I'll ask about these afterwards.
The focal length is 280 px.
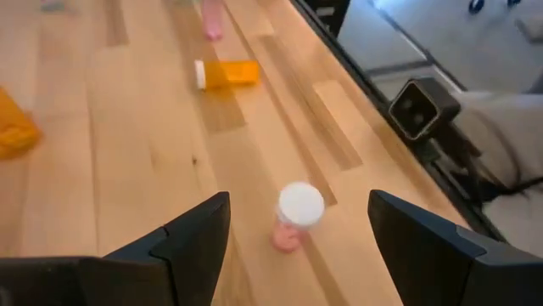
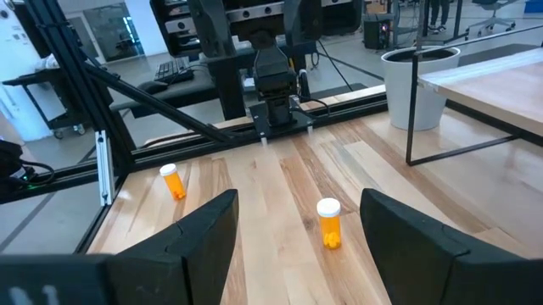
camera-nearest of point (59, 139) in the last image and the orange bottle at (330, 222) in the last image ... the orange bottle at (330, 222) in the last image
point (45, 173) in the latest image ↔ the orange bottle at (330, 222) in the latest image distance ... 0.681 meters
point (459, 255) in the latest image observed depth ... 0.058 meters
